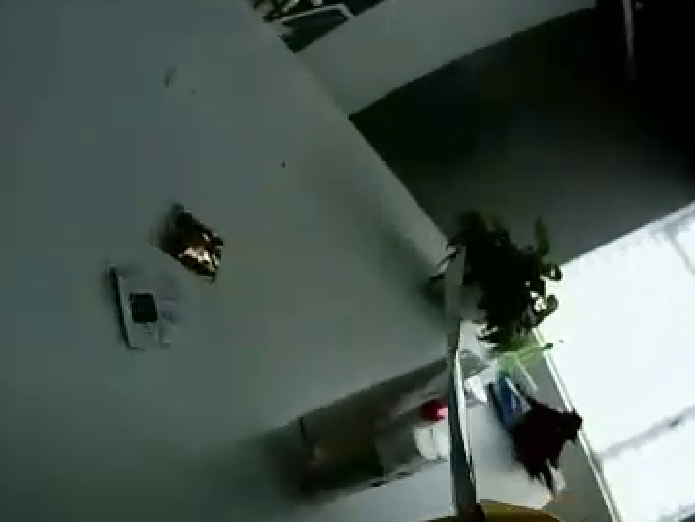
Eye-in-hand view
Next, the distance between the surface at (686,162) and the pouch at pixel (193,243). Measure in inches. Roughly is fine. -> 122
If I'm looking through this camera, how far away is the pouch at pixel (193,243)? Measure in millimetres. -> 375
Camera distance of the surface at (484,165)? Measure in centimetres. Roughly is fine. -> 290
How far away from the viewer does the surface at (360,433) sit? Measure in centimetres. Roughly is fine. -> 30
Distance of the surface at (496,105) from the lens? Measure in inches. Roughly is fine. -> 118
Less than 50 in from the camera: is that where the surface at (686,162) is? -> nope
